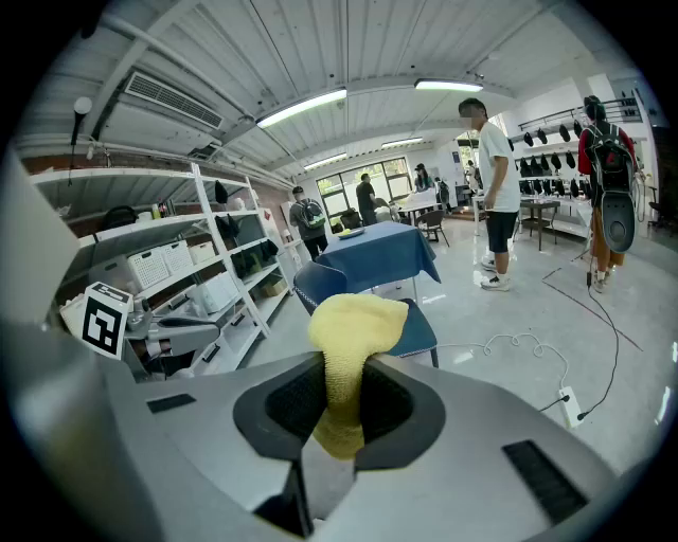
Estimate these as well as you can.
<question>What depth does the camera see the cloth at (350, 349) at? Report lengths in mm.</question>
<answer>92 millimeters</answer>
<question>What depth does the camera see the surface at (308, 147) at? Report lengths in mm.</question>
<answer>3438 millimeters</answer>
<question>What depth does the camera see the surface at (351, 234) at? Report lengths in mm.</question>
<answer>1231 millimeters</answer>
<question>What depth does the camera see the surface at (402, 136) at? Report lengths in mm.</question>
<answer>3703 millimeters</answer>
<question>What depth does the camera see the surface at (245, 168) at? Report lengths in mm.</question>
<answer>2563 millimeters</answer>
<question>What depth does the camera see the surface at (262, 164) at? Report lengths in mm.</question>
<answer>3395 millimeters</answer>
